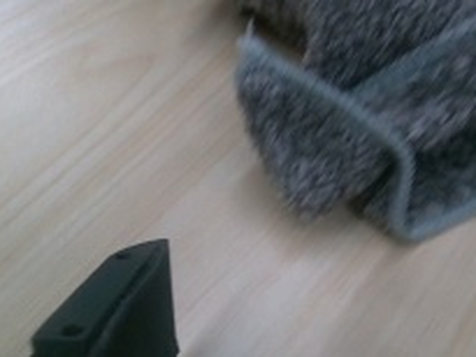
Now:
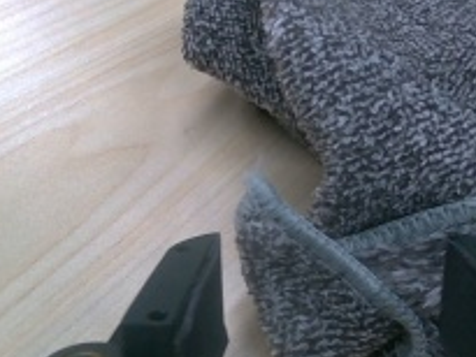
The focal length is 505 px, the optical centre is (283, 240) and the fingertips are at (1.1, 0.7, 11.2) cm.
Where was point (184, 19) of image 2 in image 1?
out of view
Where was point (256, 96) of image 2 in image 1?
out of view
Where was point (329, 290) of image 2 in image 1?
[323, 128]
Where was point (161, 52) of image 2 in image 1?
out of view
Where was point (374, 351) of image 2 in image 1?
[369, 185]
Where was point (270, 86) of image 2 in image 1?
out of view
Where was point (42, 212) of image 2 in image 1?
[63, 115]
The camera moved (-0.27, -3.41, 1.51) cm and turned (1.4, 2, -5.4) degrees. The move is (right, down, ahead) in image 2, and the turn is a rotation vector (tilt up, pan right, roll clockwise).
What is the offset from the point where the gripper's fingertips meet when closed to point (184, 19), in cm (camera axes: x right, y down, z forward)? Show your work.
Match in image 1: out of view, so can't triangulate
Estimated depth: about 14.8 cm
Right of the camera = (x - centre x) * depth / focal length = (184 - 283) * 14.8 / 505 = -2.9 cm
Down from the camera = (y - centre y) * depth / focal length = (19 - 240) * 14.8 / 505 = -6.5 cm
From the fingertips = (right, down, depth) - fingertips = (-2.9, -6.5, 14.8) - (1.1, 0.7, 11.2) = (-4.0, -7.2, 3.6) cm
Between the fingers? no
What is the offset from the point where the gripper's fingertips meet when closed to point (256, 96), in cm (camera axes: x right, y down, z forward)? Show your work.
Match in image 1: out of view, so can't triangulate
Estimated depth: about 15.0 cm
Right of the camera = (x - centre x) * depth / focal length = (256 - 283) * 15.0 / 505 = -0.8 cm
Down from the camera = (y - centre y) * depth / focal length = (96 - 240) * 15.0 / 505 = -4.3 cm
From the fingertips = (right, down, depth) - fingertips = (-0.8, -4.3, 15.0) - (1.1, 0.7, 11.2) = (-1.9, -5.0, 3.8) cm
Between the fingers? no
